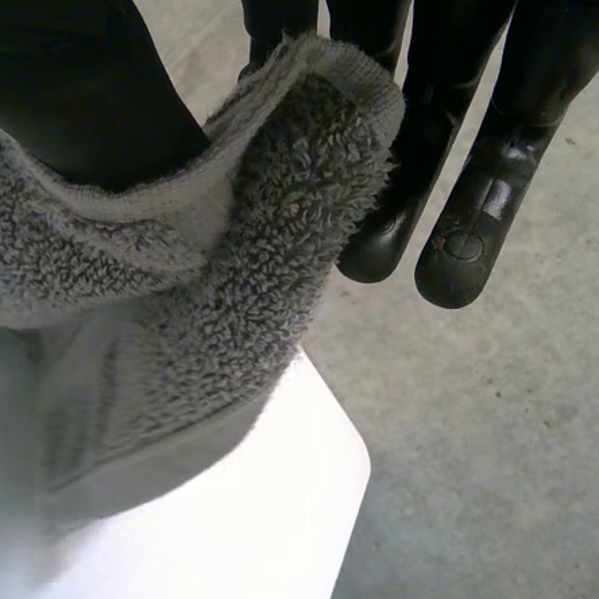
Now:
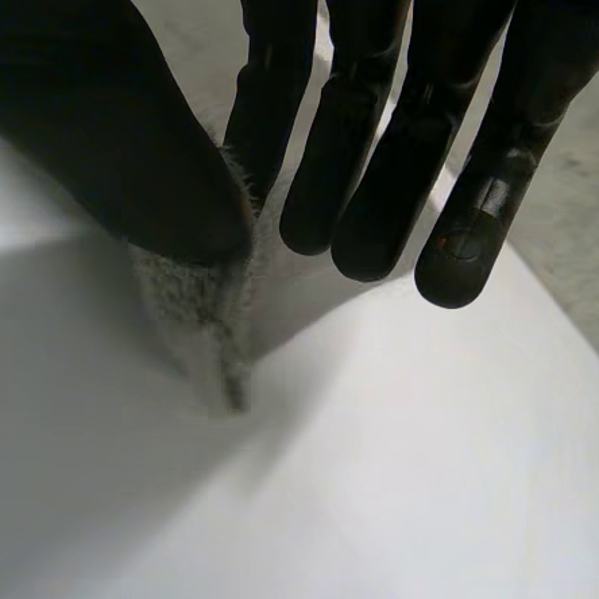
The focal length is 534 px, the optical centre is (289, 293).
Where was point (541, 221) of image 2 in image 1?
[324, 332]
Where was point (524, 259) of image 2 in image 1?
[312, 358]
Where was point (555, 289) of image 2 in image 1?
[333, 384]
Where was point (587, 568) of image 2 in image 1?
out of view
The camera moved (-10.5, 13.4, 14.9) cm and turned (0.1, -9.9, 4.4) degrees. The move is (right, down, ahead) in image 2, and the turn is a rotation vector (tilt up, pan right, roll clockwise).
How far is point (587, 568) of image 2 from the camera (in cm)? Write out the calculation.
Match in image 1: out of view, so can't triangulate
Depth by eye ≈ 29.4 cm
